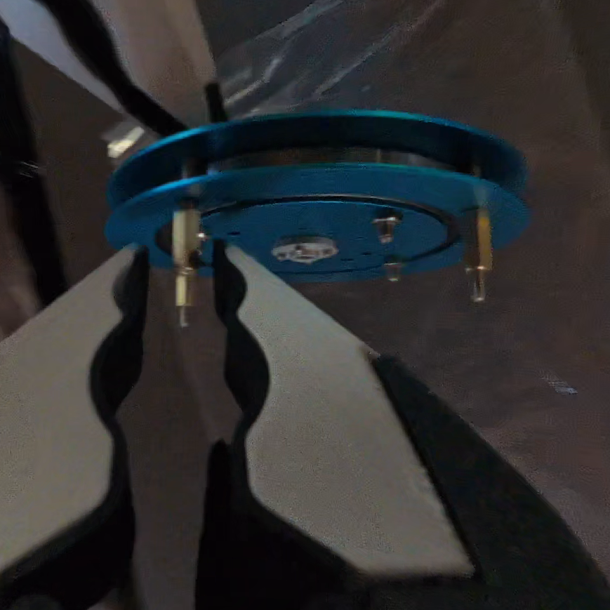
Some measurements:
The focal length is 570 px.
Between the point at (9,322) and the point at (500,353), the object deeper in the scene is the point at (9,322).
Relative to the camera, the point at (472,17) sits at a depth of 21.3 cm.
In terms of distance to the camera, between the point at (207,353) and the point at (294,271) the larger belongs to the point at (207,353).
The real-world distance between the point at (589,25) and the point at (207,353) is approximately 18.4 cm.
The point at (192,461) has a depth from the camera of 27.2 cm.
